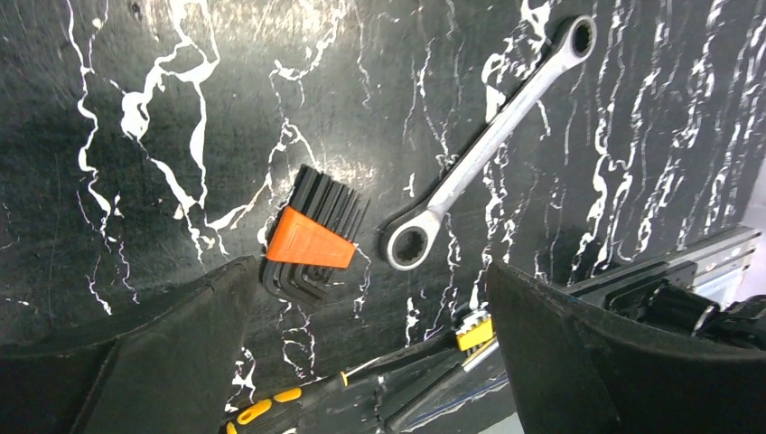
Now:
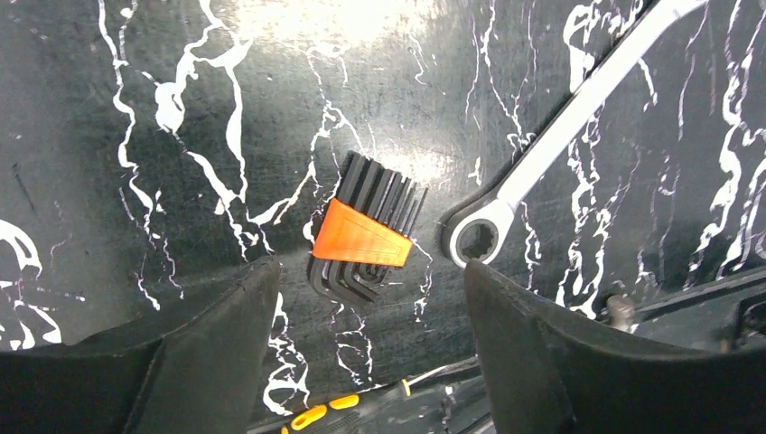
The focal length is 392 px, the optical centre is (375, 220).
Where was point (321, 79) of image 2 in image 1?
[281, 98]
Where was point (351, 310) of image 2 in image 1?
[298, 308]
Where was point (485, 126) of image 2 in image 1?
[419, 147]
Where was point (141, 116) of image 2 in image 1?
[105, 122]
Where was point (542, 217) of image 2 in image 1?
[462, 225]
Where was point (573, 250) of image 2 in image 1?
[485, 253]
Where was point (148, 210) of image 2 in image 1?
[106, 213]
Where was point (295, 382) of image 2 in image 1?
[242, 378]
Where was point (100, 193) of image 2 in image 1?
[55, 195]
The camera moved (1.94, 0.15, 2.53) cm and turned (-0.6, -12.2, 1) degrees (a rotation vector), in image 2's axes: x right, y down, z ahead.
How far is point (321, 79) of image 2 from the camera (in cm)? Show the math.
Match in image 1: (281, 98)
Lens distortion: small
Corrected for the turn = (281, 98) rotated by (0.6, 12.2, -1) degrees = (364, 98)
Shift in x = 364 - 321 = 43 px
Pixels from centre = 364 - 375 = -11 px
Depth = (focal length × move right - pixels from centre × move ahead) / shift = (392 × 1.94 - (-11) × 2.53) / 43 = (760.48 - (-27.83)) / 43 = 788.31 / 43 = 18.3 cm
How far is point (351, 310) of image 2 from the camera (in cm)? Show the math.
Match in image 1: (298, 308)
Lens distortion: small
Corrected for the turn = (298, 308) rotated by (0.6, 12.2, -1) degrees = (384, 303)
Shift in x = 384 - 351 = 33 px
Pixels from centre = 384 - 375 = 9 px
Depth = (focal length × move right - pixels from centre × move ahead) / shift = (392 × 1.94 - 9 × 2.53) / 33 = (760.48 - 22.77) / 33 = 737.71 / 33 = 22.4 cm
